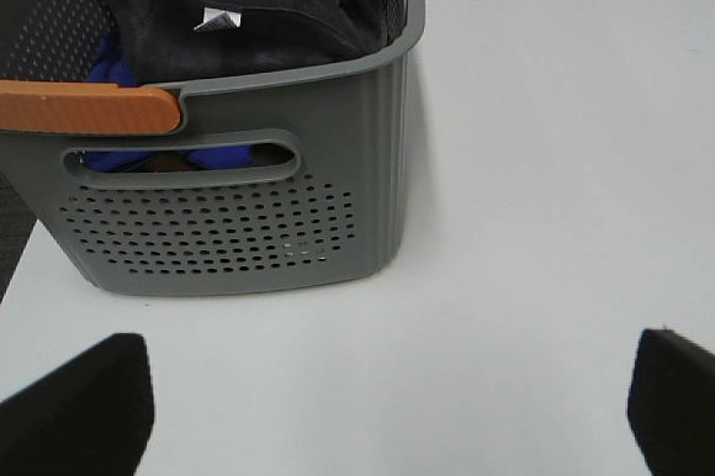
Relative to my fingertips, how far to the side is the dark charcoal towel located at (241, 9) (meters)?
0.103 m left
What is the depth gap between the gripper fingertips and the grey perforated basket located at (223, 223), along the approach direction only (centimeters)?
23.7 cm
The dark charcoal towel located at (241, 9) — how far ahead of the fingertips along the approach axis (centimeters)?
35.9 cm
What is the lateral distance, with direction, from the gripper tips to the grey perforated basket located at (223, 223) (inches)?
3.8 in left
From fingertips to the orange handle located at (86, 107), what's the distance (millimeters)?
225 mm
